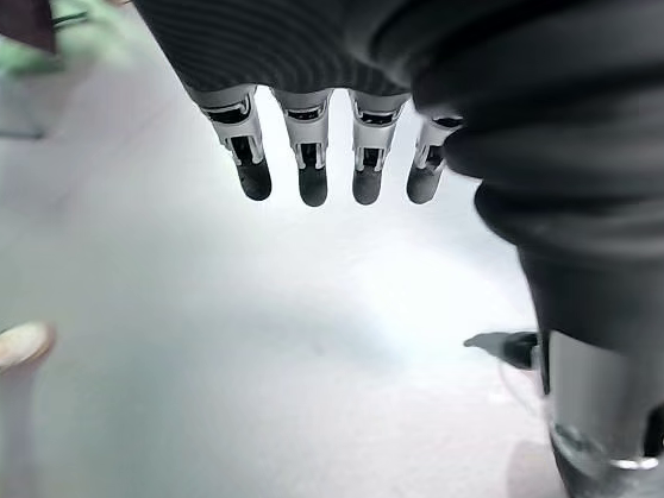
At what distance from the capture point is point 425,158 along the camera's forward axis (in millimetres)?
149

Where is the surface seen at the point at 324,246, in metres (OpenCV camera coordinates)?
(-0.017, -0.004, 0.790)

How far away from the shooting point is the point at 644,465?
7.0 centimetres

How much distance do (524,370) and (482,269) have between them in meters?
0.182

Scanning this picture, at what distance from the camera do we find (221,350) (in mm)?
809

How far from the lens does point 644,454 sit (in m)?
0.069

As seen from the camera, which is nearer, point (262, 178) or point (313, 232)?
point (262, 178)

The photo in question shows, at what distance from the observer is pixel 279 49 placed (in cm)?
7.4

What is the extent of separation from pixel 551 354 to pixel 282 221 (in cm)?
79.3

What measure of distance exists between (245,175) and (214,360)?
0.739 m

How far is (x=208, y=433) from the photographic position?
0.763 metres

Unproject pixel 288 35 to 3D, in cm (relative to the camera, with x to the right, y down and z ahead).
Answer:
(-0.8, -3.7, 7.0)

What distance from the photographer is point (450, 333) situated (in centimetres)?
64.7

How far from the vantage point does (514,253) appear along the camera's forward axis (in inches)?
25.34

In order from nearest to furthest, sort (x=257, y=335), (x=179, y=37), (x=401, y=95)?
1. (x=179, y=37)
2. (x=401, y=95)
3. (x=257, y=335)

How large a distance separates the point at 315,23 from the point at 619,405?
88 mm

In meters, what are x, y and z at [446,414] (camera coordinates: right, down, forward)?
(0.196, 0.283, 0.611)

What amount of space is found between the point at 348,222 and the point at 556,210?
0.728m

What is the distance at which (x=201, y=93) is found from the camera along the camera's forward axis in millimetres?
97

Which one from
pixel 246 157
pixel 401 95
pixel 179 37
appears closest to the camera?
pixel 179 37

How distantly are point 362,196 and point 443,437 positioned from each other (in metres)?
0.565

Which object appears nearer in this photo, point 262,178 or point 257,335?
point 262,178

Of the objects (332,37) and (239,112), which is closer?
(332,37)
